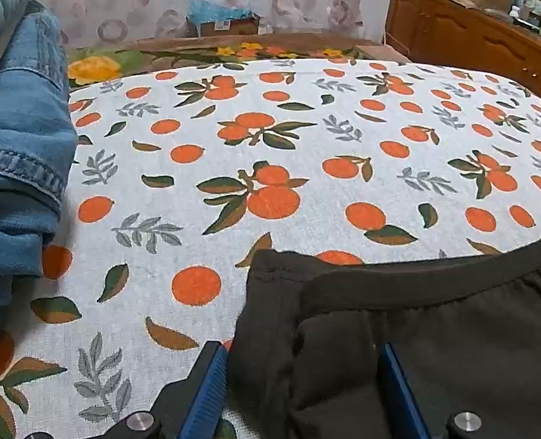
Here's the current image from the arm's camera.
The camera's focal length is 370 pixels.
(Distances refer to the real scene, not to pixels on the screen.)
### Give me the direct distance from point (385, 176) to point (374, 432). No need to be exact.
6 in

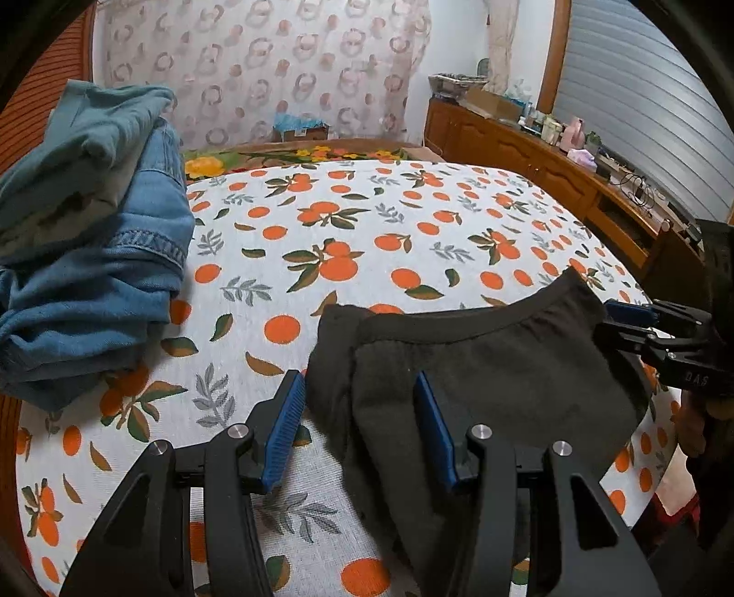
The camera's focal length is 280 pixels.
### Give me the direct distance from point (525, 214) to point (235, 321). No need to be exact.
13 in

